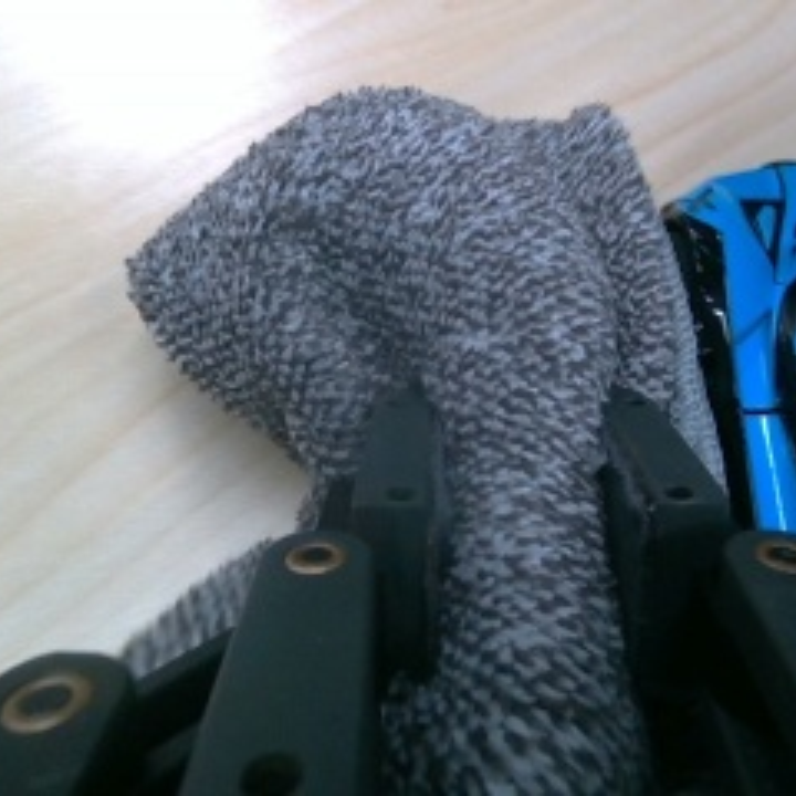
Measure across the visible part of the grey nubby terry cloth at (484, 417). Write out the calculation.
Physical span ≈ 8.0 cm
Edges: (322, 106), (636, 709)
Apparent span = √((636 - 322)² + (709 - 106)²) = 680 px
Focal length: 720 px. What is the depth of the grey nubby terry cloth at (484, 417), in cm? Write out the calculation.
Depth = focal length · physical span / apparent span = 720 · 8.0 / 680 = 8.5 cm
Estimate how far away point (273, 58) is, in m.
0.172
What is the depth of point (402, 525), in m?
0.068
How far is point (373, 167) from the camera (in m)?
0.090
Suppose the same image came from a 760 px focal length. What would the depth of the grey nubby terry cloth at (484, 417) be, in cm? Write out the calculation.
Depth = focal length · physical span / apparent span = 760 · 8.0 / 680 = 8.9 cm
